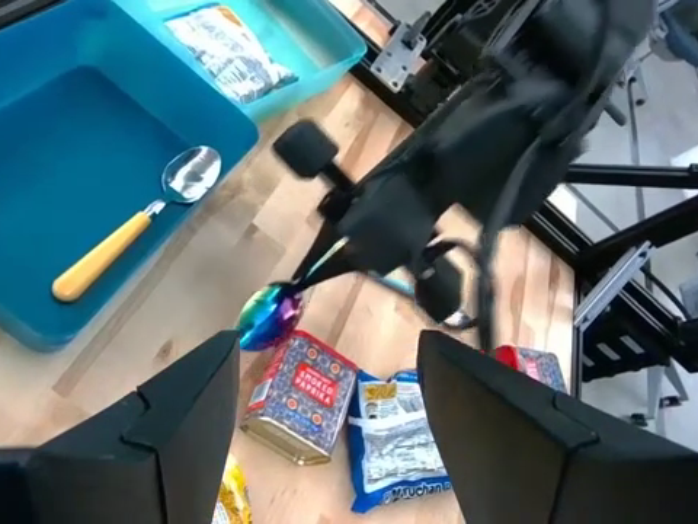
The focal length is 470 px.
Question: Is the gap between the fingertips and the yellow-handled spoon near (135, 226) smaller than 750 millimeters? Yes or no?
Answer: yes

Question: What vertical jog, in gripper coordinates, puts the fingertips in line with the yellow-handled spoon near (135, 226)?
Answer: down by 43 millimeters

